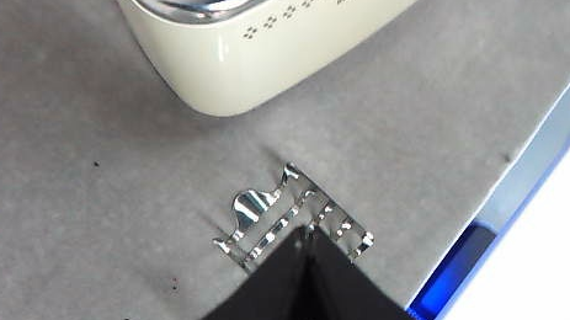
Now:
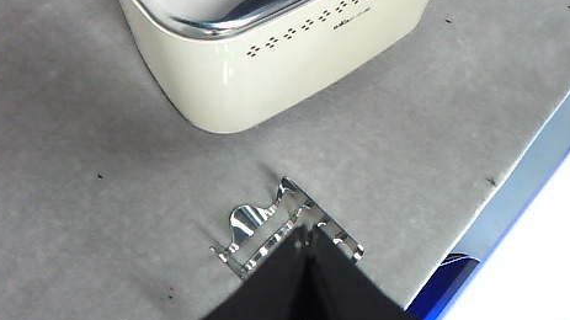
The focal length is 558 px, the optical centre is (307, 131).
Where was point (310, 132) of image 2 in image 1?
[315, 110]
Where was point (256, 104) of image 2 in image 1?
[256, 84]
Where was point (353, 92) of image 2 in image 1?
[360, 66]
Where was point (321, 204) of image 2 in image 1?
[327, 189]
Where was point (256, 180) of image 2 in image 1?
[259, 163]
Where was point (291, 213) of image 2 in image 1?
[296, 197]
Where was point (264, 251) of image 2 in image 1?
[270, 237]
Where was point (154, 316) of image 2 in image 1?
[158, 308]
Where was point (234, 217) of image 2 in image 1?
[238, 202]
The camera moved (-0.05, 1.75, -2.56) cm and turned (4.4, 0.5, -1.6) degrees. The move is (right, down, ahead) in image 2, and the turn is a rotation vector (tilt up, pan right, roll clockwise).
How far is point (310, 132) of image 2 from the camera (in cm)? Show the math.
Match in image 1: (315, 110)
Lens distortion: small
Corrected for the turn = (315, 110) rotated by (-4.4, -0.5, 1.6) degrees = (310, 153)
Parallax in y = 153 - 132 = 21 px
Pixels from centre = 153 - 131 = 22 px
Depth = (focal length × move down - pixels from centre × move ahead) / parallax = (558 × 1.75 - 22 × (-2.56)) / 21 = (976.5 - (-56.32)) / 21 = 1032.82 / 21 = 49.2 cm
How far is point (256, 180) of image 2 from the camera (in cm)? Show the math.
Match in image 1: (259, 163)
Lens distortion: small
Corrected for the turn = (259, 163) rotated by (-4.4, -0.5, 1.6) degrees = (252, 205)
Parallax in y = 205 - 180 = 25 px
Pixels from centre = 205 - 131 = 74 px
Depth = (focal length × move down - pixels from centre × move ahead) / parallax = (558 × 1.75 - 74 × (-2.56)) / 25 = (976.5 - (-189.44)) / 25 = 1165.94 / 25 = 46.6 cm
